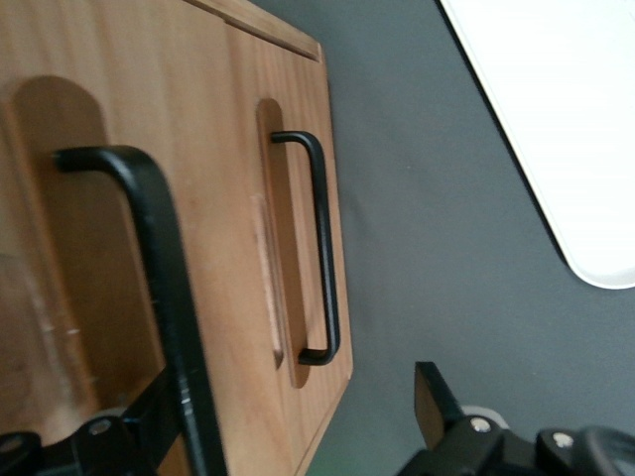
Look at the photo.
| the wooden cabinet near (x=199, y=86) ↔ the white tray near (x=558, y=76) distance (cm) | 27.0 |
